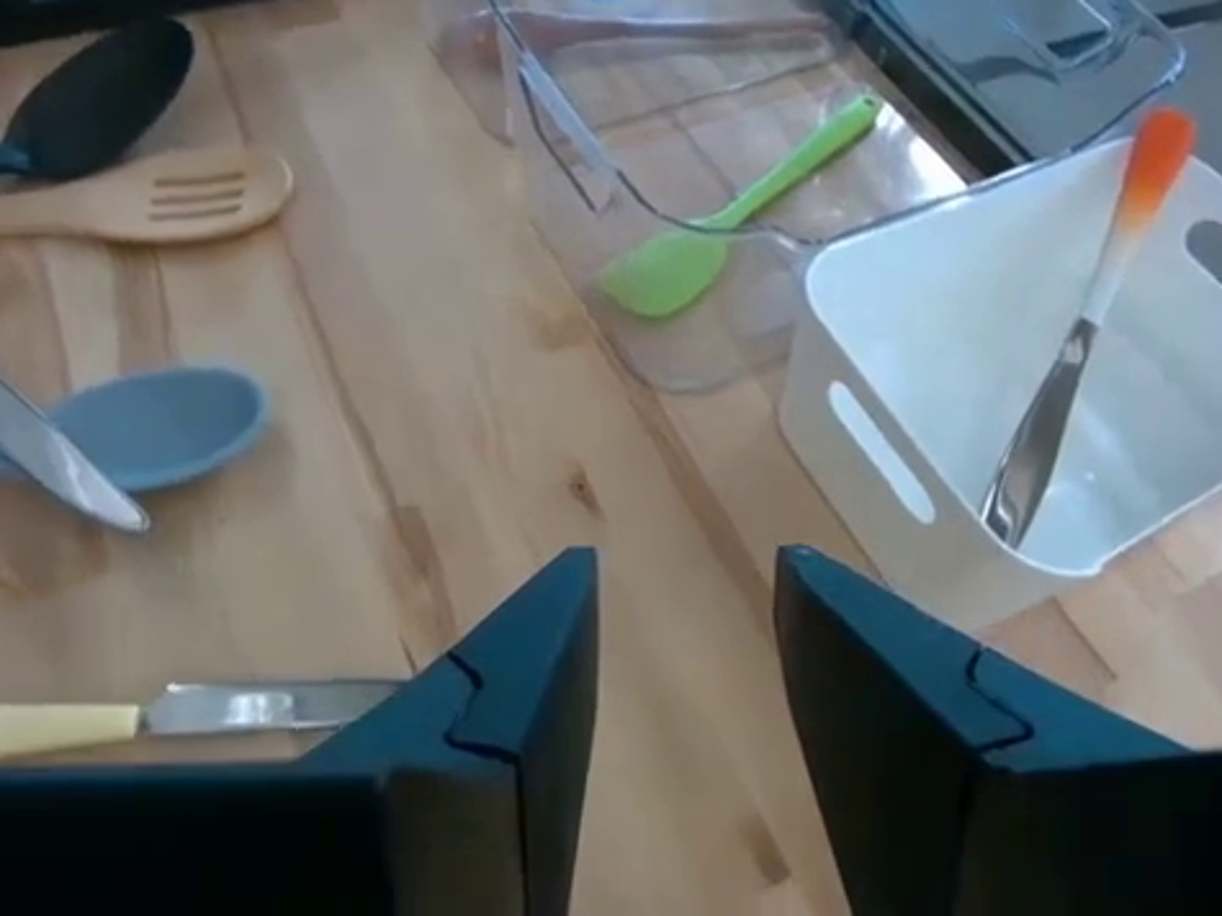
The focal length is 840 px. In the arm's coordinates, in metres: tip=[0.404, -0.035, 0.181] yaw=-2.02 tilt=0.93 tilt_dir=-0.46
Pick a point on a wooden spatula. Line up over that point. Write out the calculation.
Wooden spatula: at (183, 196)
Spot straight below the gripper: (645, 823)
Gap right in the image ≈ -0.216 m
Gap up in the image ≈ 0.263 m
Image right, in the arm's axes = (cos(yaw), sin(yaw)) = (cos(-2.02), sin(-2.02)) = (-0.434, -0.901)
Image up, in the arm's axes = (-sin(yaw), cos(yaw)) = (0.901, -0.434)
Move = gap right × image right + gap up × image up = -0.216 × (-0.434, -0.901) + 0.263 × (0.901, -0.434) = (0.331, 0.080) m
Target = tip + move = (0.404, -0.035) + (0.331, 0.080) = (0.735, 0.045) m
Length of the move = √(0.331² + 0.080²) = 0.341 m
Lined up already (within 0.02 m)? 0.341 ≥ 0.02, so no
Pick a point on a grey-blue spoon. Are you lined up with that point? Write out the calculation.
Grey-blue spoon: at (160, 425)
Spot straight below the gripper: (645, 823)
Gap right in the image ≈ -0.183 m
Gap up in the image ≈ 0.131 m
Image right, in the arm's axes = (cos(yaw), sin(yaw)) = (cos(-2.02), sin(-2.02)) = (-0.434, -0.901)
Image up, in the arm's axes = (-sin(yaw), cos(yaw)) = (0.901, -0.434)
Move = gap right × image right + gap up × image up = -0.183 × (-0.434, -0.901) + 0.131 × (0.901, -0.434) = (0.197, 0.108) m
Target = tip + move = (0.404, -0.035) + (0.197, 0.108) = (0.601, 0.073) m
Length of the move = √(0.197² + 0.108²) = 0.225 m
Lined up (within 0.02 m)? 0.225 ≥ 0.02, so no
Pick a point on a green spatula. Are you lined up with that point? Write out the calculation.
Green spatula: at (659, 276)
Spot straight below the gripper: (645, 823)
Gap right in the image ≈ 0.007 m
Gap up in the image ≈ 0.233 m
Image right, in the arm's axes = (cos(yaw), sin(yaw)) = (cos(-2.02), sin(-2.02)) = (-0.434, -0.901)
Image up, in the arm's axes = (-sin(yaw), cos(yaw)) = (0.901, -0.434)
Move = gap right × image right + gap up × image up = 0.007 × (-0.434, -0.901) + 0.233 × (0.901, -0.434) = (0.207, -0.107) m
Target = tip + move = (0.404, -0.035) + (0.207, -0.107) = (0.611, -0.142) m
Length of the move = √(0.207² + (-0.107)²) = 0.233 m
Lined up (within 0.02 m)? 0.233 ≥ 0.02, so no
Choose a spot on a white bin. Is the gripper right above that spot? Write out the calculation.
White bin: at (945, 294)
Spot straight below the gripper: (645, 823)
Gap right in the image ≈ 0.123 m
Gap up in the image ≈ 0.196 m
Image right, in the arm's axes = (cos(yaw), sin(yaw)) = (cos(-2.02), sin(-2.02)) = (-0.434, -0.901)
Image up, in the arm's axes = (-sin(yaw), cos(yaw)) = (0.901, -0.434)
Move = gap right × image right + gap up × image up = 0.123 × (-0.434, -0.901) + 0.196 × (0.901, -0.434) = (0.123, -0.196) m
Target = tip + move = (0.404, -0.035) + (0.123, -0.196) = (0.527, -0.231) m
Length of the move = √(0.123² + (-0.196)²) = 0.231 m
Lined up (within 0.02 m)? 0.231 ≥ 0.02, so no
